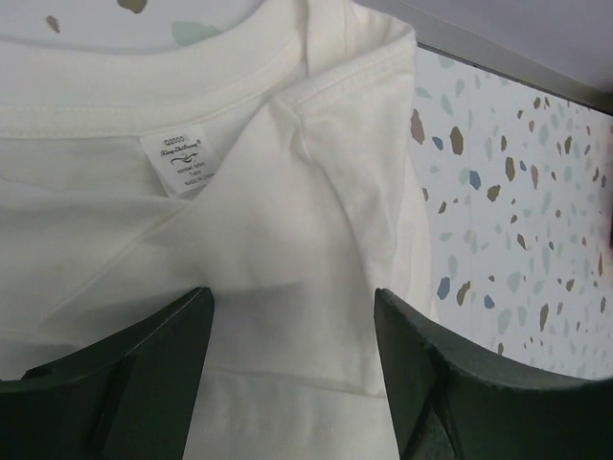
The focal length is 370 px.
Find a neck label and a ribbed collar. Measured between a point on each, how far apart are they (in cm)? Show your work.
Neck label: pixel (182, 158), depth ≈ 14.8 cm
Ribbed collar: pixel (240, 58), depth ≈ 16.2 cm
Offset in the image plane ≈ 5.1 cm
Depth offset = 16.2 - 14.8 = 1.4 cm
Straight-line distance = √(offset in the image plane² + depth offset²) = √(5.1² + 1.4²) = 5.3 cm
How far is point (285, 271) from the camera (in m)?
0.166
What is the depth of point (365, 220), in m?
0.179
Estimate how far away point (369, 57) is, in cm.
17.8
